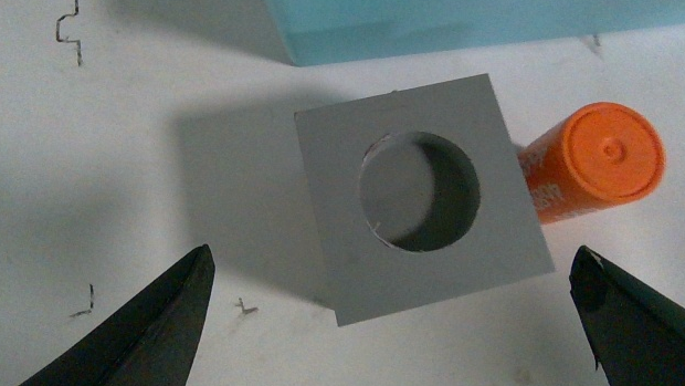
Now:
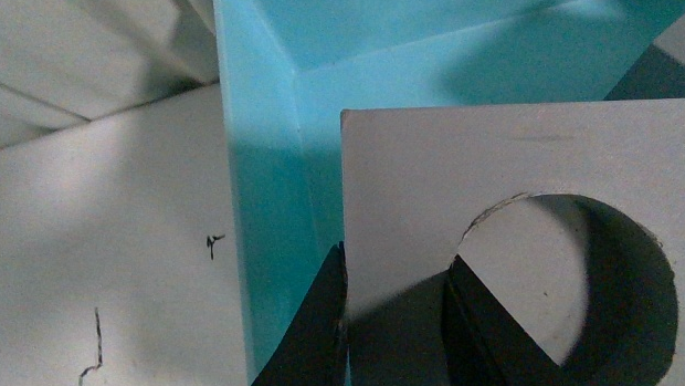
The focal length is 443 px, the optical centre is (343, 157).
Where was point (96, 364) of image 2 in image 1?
[73, 12]
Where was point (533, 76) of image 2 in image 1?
out of view
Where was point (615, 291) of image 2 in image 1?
moved
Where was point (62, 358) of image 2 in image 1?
[40, 6]
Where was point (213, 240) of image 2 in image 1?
out of view
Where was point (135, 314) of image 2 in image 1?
out of view
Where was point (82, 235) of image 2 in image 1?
out of view
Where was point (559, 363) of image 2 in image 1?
on the gripper
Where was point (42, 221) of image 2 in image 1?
out of view
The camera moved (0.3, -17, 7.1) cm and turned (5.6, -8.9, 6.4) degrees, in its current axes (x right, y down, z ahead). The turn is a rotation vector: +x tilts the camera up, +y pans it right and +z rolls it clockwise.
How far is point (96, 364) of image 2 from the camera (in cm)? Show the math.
Same point in image 1: (73, 12)
Lens distortion: small
Corrected for the turn = (73, 12) rotated by (-5.6, 8.9, -6.4) degrees = (154, 92)
Parallax in y = 92 - 364 = -272 px
Pixels from centre = 92 - 157 = -65 px
Depth = (focal length · move down - pixels from centre · move ahead) / parallax = (443 · (-17) - (-65) · 7.1) / (-272) = (-7531 - (-461.5)) / (-272) = -7069.5 / (-272) = 26.0 cm
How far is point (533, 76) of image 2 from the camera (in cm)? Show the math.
Same point in image 1: out of view, so can't triangulate
Estimated depth ≈ 27.5 cm
